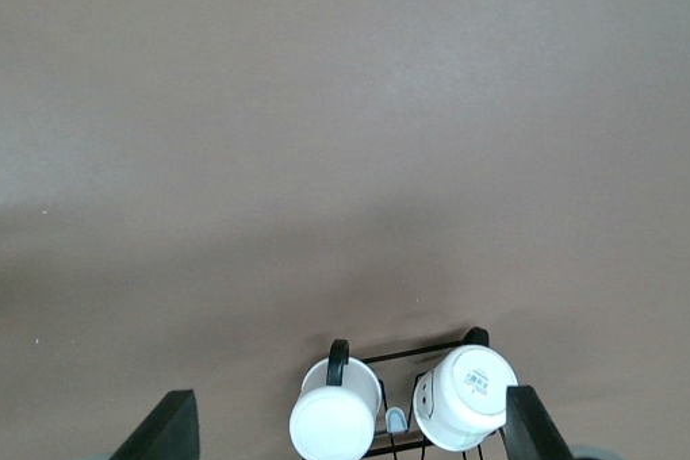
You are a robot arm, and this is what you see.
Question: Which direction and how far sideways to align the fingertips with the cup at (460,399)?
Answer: right 8.6 cm

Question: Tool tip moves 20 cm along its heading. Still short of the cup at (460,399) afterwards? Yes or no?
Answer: yes

